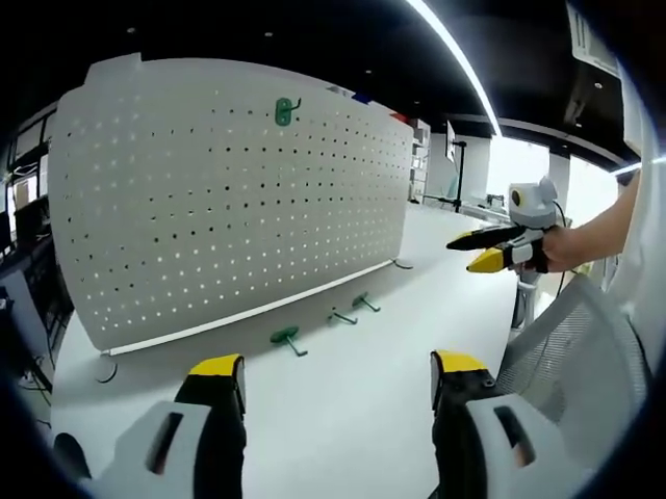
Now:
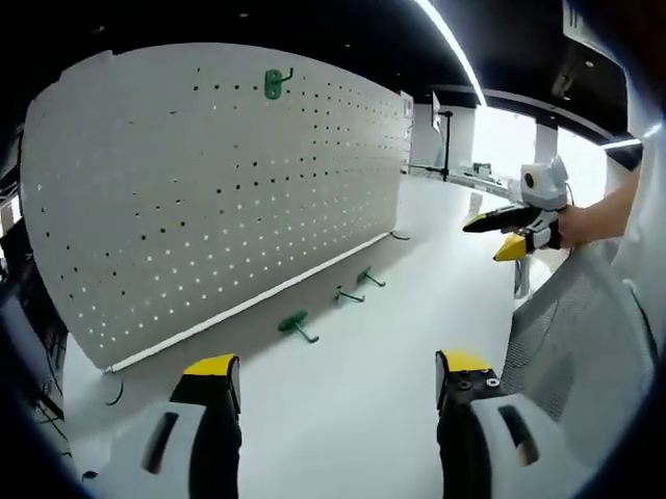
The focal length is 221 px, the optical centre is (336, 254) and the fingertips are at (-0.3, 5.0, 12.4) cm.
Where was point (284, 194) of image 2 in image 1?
[289, 216]
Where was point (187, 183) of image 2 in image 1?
[200, 196]
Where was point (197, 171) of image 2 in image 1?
[208, 186]
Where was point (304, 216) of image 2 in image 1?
[307, 238]
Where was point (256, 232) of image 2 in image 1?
[260, 248]
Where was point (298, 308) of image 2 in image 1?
[290, 323]
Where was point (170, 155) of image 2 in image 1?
[186, 169]
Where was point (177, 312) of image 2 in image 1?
[179, 311]
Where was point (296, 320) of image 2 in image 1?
[288, 334]
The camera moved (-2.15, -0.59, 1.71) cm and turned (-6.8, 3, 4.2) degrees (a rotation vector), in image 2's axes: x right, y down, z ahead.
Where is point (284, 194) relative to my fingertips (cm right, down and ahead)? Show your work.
Match in image 1: (289, 216)
Lens distortion: small
Without the rotation = (289, 216) rotated by (6.8, -3, -4.2) degrees = (272, 192)
Parallax in x = 272 − 284 = -12 px
Pixels from centre = 272 − 336 = -64 px
Depth = (focal length × move right − pixels from centre × move ahead) / parallax = (221 × (-2.15) − (-64) × 1.71) / (-12) = (-475.15 − (-109.44)) / (-12) = -365.71 / (-12) = 30.5 cm
Right of the camera ≈ -7.4 cm
Down from the camera ≈ -8.6 cm
From the fingertips = (right, down, depth) − fingertips = (-7.4, -8.6, 30.5) − (-0.3, 5.0, 12.4) = (-7.1, -13.6, 18.1) cm
Is that point where the fingertips would close? no
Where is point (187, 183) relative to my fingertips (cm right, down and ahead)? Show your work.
Match in image 1: (200, 196)
Lens distortion: too large to triangulate
Depth by eye ≈ 19.5 cm
Right of the camera ≈ -16.4 cm
Down from the camera ≈ -7.9 cm
From the fingertips = (right, down, depth) − fingertips = (-16.4, -7.9, 19.5) − (-0.3, 5.0, 12.4) = (-16.1, -12.9, 7.1) cm
Is that point where the fingertips would close? no
